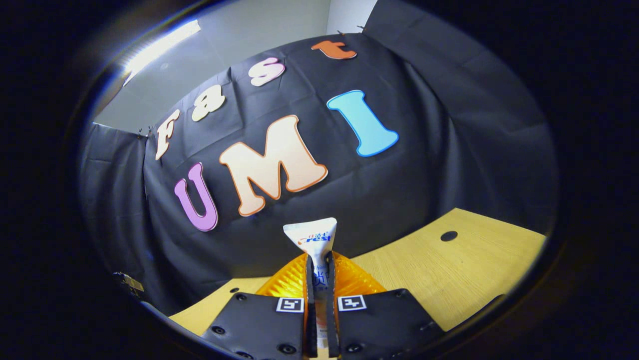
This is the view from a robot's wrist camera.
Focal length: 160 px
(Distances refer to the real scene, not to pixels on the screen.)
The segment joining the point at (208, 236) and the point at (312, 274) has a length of 67.3 centimetres.
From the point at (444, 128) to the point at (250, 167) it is 83.5 centimetres.
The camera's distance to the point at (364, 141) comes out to 52.6 centimetres.
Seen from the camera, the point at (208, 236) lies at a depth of 53.6 centimetres.
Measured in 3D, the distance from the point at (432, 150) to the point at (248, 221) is 78.6 centimetres.
